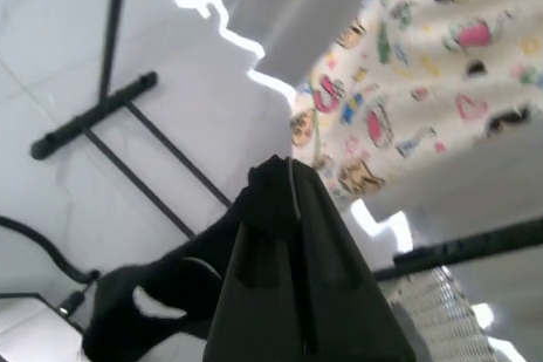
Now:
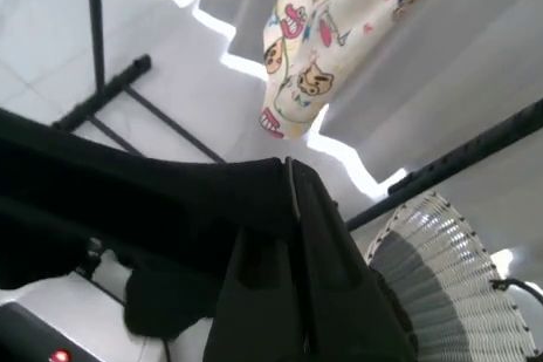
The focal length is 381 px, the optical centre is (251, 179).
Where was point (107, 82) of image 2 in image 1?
[110, 93]
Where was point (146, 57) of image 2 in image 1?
[153, 74]
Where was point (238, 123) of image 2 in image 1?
[239, 153]
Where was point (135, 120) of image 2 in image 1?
[133, 138]
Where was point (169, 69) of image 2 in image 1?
[177, 88]
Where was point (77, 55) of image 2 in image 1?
[81, 62]
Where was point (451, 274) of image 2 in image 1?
[443, 348]
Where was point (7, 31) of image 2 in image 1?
[10, 27]
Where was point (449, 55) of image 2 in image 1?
hidden
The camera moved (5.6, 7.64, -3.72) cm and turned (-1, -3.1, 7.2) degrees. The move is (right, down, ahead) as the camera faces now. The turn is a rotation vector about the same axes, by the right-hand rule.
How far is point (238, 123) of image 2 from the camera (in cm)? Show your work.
Same point in image 1: (239, 153)
Lens distortion: small
With the camera's turn undone = (239, 153) rotated by (1, 3.1, -7.2) degrees = (256, 147)
Disparity in y = 147 - 123 = 24 px
Pixels from centre = 147 - 179 = -32 px
Depth = (focal length * move down - pixels from centre * move ahead) / disparity = (381 * 7.64 - (-32) * (-3.72)) / 24 = (2910.84 - 119.04) / 24 = 2791.8 / 24 = 116.3 cm
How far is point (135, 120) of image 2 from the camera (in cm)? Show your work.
Same point in image 1: (133, 138)
Lens distortion: small
With the camera's turn undone = (133, 138) rotated by (1, 3.1, -7.2) degrees = (150, 146)
Disparity in y = 146 - 120 = 26 px
Pixels from centre = 146 - 179 = -33 px
Depth = (focal length * move down - pixels from centre * move ahead) / disparity = (381 * 7.64 - (-33) * (-3.72)) / 26 = (2910.84 - 122.76) / 26 = 2788.08 / 26 = 107.2 cm
